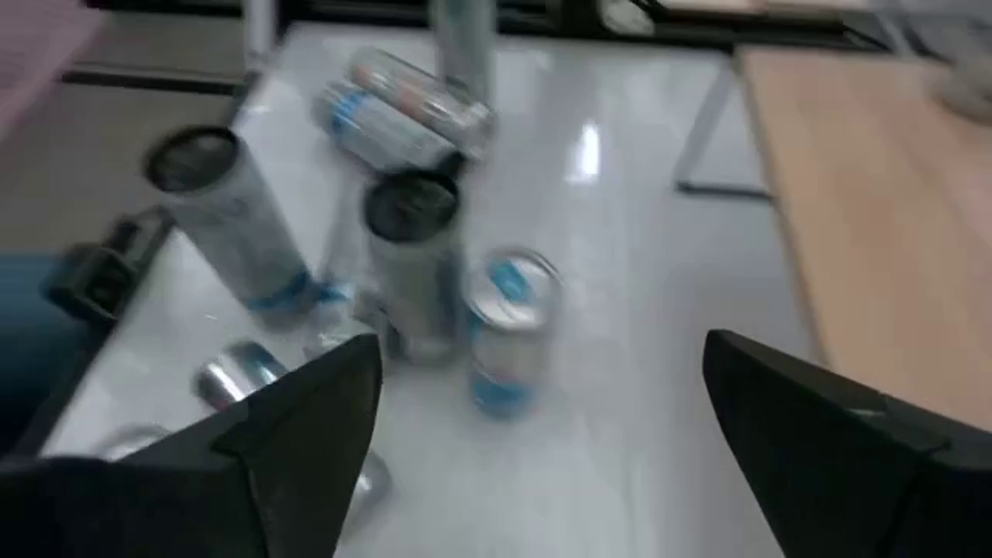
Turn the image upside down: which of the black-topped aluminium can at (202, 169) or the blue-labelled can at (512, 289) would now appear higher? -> the blue-labelled can
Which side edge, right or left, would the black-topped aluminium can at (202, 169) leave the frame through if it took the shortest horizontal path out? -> left
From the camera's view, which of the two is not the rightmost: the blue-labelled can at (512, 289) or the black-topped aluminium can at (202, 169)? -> the black-topped aluminium can
